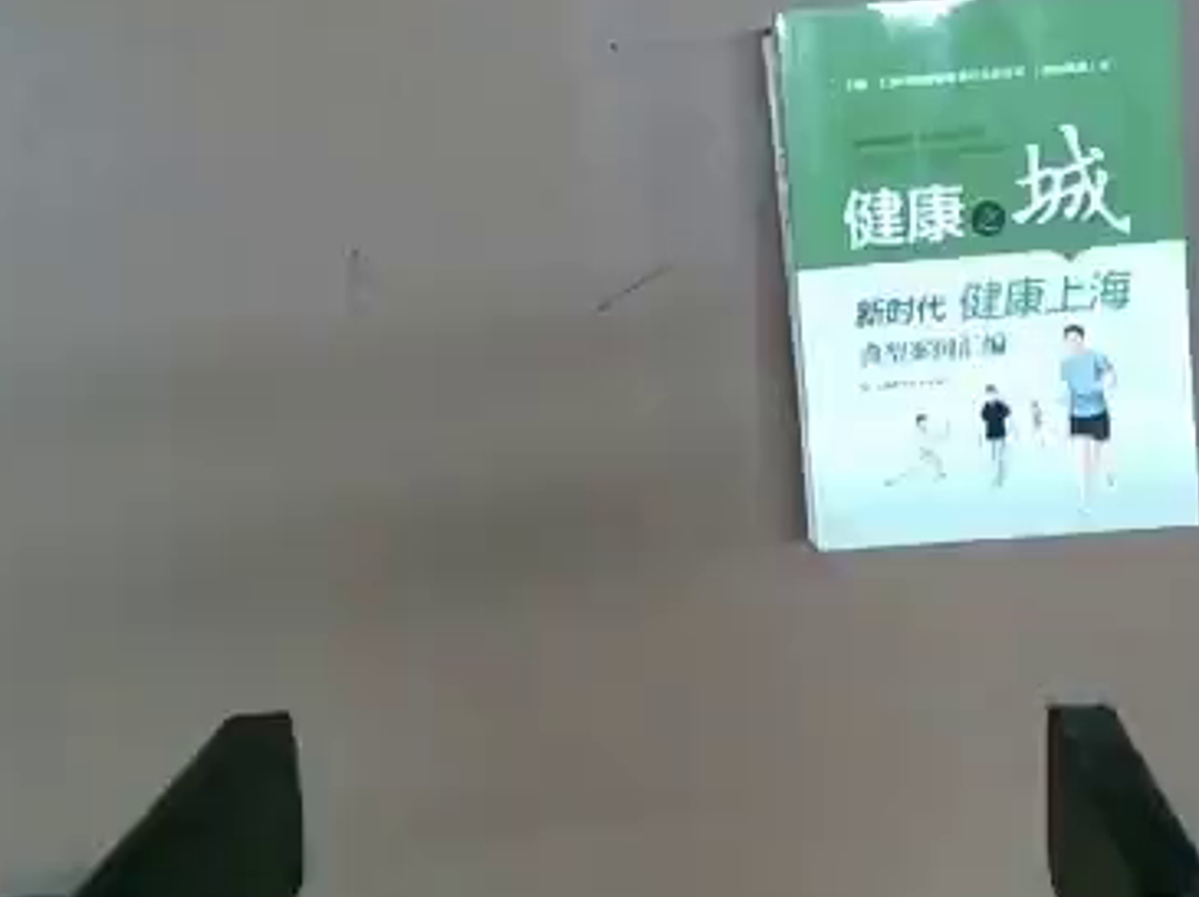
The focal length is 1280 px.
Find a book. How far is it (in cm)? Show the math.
Position in the image: (980, 149)
Endpoints: (789, 282), (1185, 252)
Apparent size = √((1185 - 789)² + (282 - 252)²) = 397 px
Physical size ≈ 17.5 cm
Distance from the camera = focal length × physical size / apparent size = 1280 × 17.5 / 397 = 56.4 cm
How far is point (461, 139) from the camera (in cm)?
59.6
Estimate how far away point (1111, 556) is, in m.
0.614
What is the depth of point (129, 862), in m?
0.108
